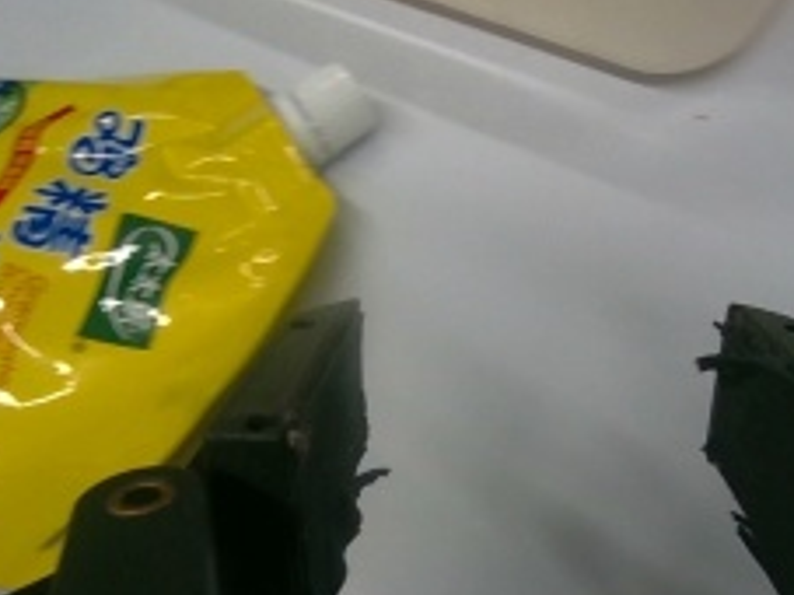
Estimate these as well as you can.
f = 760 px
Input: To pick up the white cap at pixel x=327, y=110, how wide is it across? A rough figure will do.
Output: ~2 cm
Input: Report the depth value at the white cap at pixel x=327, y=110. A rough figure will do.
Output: ~19 cm
